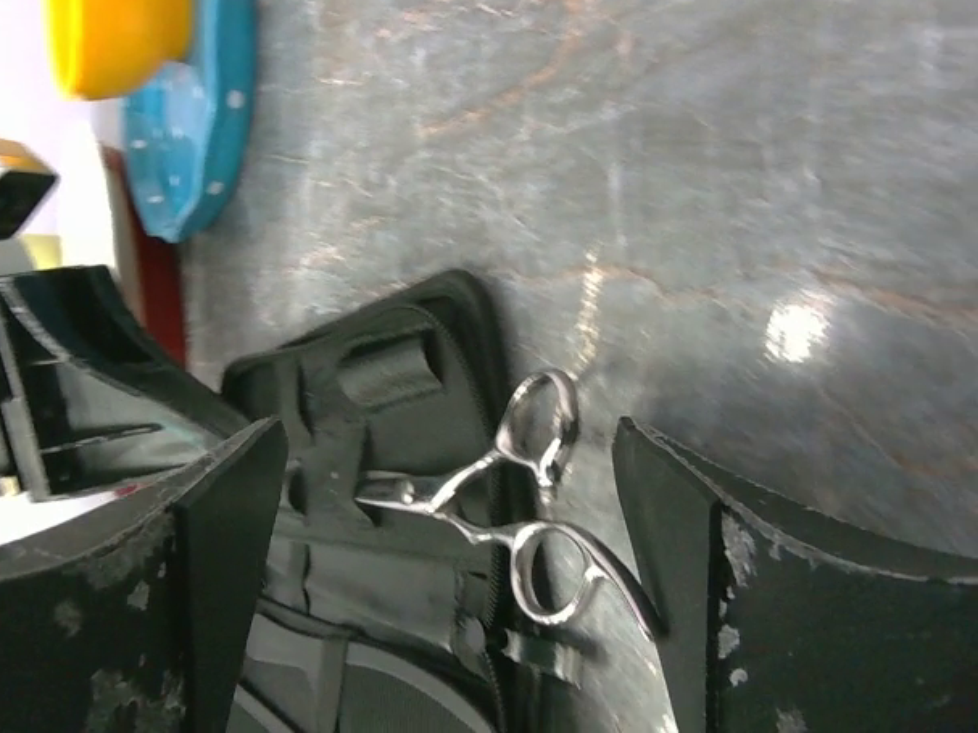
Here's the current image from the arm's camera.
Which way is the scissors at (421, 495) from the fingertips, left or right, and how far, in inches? 0.4 inches to the left, more or less.
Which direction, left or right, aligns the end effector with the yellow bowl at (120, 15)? My answer: left.
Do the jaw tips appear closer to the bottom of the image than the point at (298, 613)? No.
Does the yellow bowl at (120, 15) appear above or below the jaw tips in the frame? The yellow bowl at (120, 15) appears above the jaw tips in the frame.
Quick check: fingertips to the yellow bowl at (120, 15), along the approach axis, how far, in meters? Around 0.241 meters forward.
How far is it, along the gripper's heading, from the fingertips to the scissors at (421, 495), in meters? Looks like 0.015 meters.
